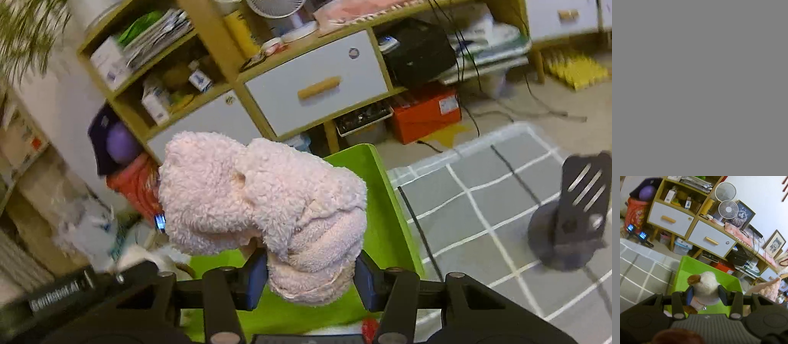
(1) At what distance from the camera does the green bin at x=680, y=279 appear? A rough figure will do. Don't use digits.
Solution: Thirty-two centimetres
(2) I need to know which is nearer the camera, the white toy at x=705, y=286 or the spot at x=690, y=254.
Solution: The white toy at x=705, y=286
(3) how far is the white toy at x=705, y=286 from the green bin at x=680, y=279 in real life
A rough figure will do. Don't use digits.
Solution: Twenty-two centimetres
(4) The spot at x=737, y=300 nearer to the lens than the spot at x=716, y=237?
Solution: Yes
(5) which of the spot at x=710, y=294 and the spot at x=701, y=202 does the camera see from farther away
Solution: The spot at x=701, y=202
